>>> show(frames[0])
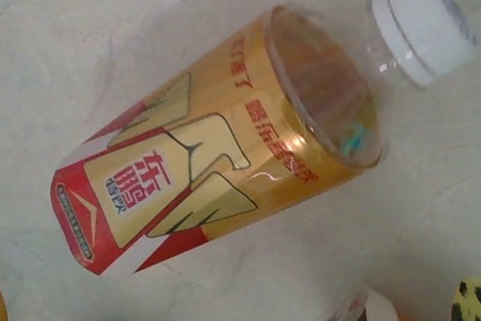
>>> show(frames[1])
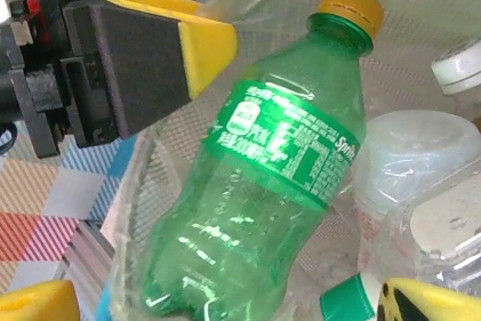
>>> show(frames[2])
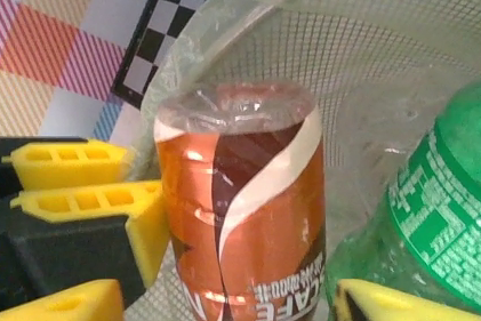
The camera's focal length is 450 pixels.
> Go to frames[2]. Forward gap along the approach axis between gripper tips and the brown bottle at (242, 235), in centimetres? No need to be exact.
Around 4 centimeters to go.
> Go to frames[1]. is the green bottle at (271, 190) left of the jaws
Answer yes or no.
no
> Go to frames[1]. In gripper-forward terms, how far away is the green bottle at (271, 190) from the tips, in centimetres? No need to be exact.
I'd say 7 centimeters.
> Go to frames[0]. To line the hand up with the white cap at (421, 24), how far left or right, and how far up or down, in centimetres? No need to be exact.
5 centimeters to the right and 5 centimeters up, then it's aligned.
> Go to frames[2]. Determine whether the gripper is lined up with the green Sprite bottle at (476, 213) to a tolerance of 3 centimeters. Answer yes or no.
no
